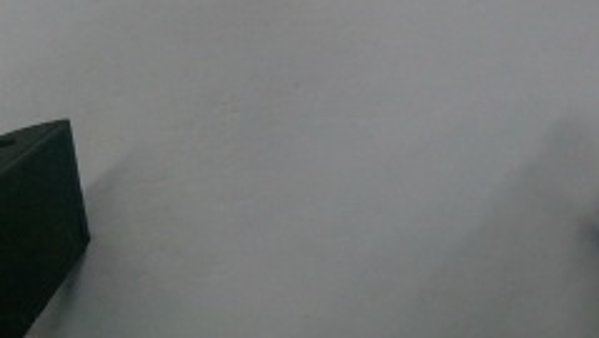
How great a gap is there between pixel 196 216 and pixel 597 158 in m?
0.078

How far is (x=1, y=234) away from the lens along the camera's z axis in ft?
0.222

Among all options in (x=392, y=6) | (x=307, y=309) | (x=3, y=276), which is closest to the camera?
(x=3, y=276)

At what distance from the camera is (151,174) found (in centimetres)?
10.2

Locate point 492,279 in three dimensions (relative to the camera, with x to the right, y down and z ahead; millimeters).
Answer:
(34, 19, 95)

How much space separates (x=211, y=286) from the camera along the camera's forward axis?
3.71 inches

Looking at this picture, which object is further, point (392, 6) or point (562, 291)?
point (392, 6)

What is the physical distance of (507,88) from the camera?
4.36 inches

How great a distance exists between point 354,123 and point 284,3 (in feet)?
0.107

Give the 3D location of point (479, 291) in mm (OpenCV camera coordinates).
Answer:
(32, 21, 95)

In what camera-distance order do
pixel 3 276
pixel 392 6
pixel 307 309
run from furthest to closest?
pixel 392 6
pixel 307 309
pixel 3 276

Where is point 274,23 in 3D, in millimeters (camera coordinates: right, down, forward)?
(-5, -31, 116)

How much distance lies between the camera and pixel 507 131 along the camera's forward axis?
107mm

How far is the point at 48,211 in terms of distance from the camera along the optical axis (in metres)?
0.077

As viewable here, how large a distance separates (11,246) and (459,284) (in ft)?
0.231

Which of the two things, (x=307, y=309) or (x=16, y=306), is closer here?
(x=16, y=306)

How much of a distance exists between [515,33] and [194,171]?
7.4cm

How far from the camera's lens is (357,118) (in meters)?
0.107

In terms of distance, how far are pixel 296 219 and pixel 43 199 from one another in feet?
0.140

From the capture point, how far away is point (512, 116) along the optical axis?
10.8 cm

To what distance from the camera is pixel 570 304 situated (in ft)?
0.308

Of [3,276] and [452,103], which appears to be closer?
[3,276]
